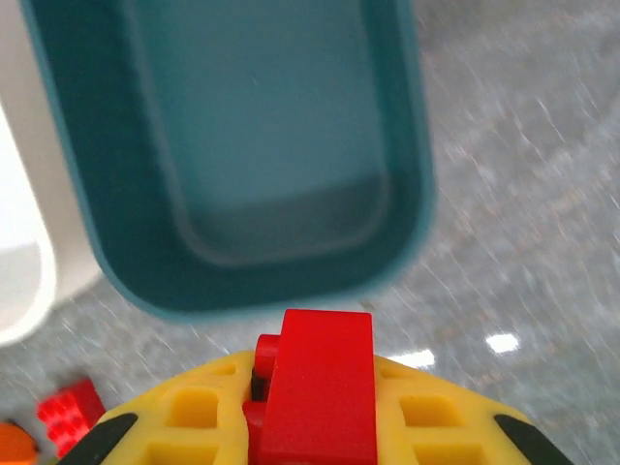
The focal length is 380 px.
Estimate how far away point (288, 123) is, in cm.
22.2
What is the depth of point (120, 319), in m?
0.27
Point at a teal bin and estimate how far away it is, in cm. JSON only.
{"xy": [244, 138], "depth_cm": 22.7}
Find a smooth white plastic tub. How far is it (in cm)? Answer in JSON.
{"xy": [48, 263], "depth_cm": 18.9}
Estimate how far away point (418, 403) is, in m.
0.07
